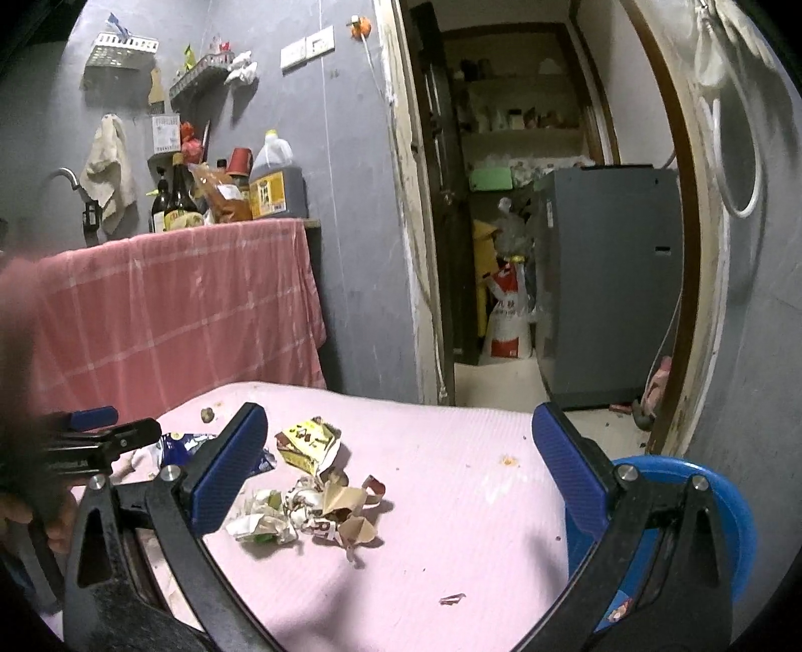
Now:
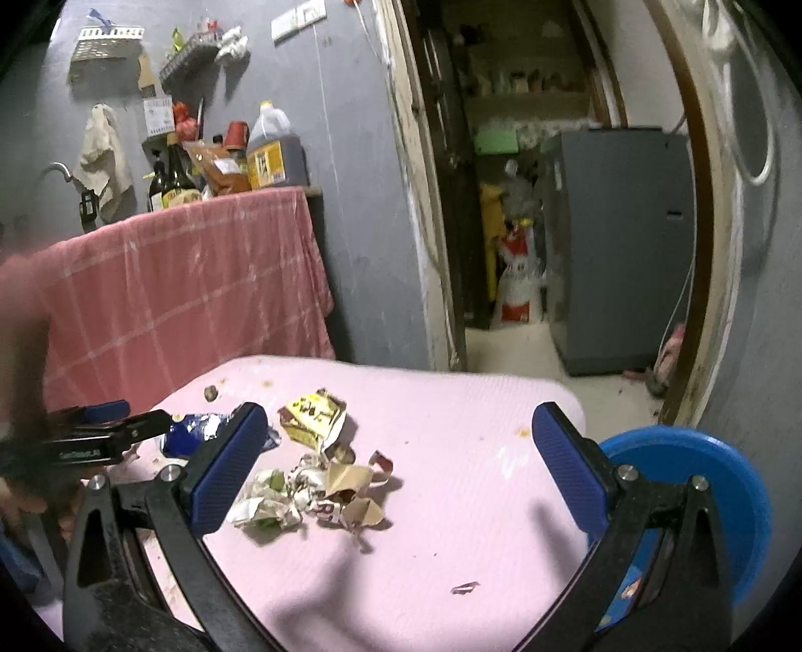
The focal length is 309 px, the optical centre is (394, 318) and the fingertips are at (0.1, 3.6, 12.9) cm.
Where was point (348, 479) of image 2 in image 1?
[344, 499]
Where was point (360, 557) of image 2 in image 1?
[353, 572]
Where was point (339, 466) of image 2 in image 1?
[335, 487]
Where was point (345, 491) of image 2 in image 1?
[341, 510]
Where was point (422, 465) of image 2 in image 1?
[412, 490]
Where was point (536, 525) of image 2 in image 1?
[521, 546]
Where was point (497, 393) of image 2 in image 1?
[484, 426]
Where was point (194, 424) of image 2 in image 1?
[193, 443]
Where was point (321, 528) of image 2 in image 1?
[316, 545]
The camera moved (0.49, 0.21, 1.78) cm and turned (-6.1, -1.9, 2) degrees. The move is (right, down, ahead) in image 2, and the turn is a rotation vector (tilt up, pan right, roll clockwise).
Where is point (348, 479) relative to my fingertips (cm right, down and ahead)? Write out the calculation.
Same point in image 1: (344, 499)
Lens distortion: too large to triangulate
Depth by eye ≈ 15.4 cm
Right of the camera ≈ -2.6 cm
Down from the camera ≈ 9.0 cm
Offset = (right, down, depth) − fingertips = (-2.6, 9.0, 15.4) − (0.1, 3.6, 12.9) = (-2.7, 5.4, 2.5) cm
Between the fingers? no
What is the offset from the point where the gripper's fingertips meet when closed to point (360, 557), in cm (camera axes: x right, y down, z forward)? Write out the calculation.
Same point in image 1: (353, 572)
Lens distortion: too large to triangulate
Depth by eye ≈ 13.2 cm
Right of the camera ≈ -1.9 cm
Down from the camera ≈ 13.3 cm
Offset = (right, down, depth) − fingertips = (-1.9, 13.3, 13.2) − (0.1, 3.6, 12.9) = (-2.0, 9.7, 0.3) cm
Between the fingers? no
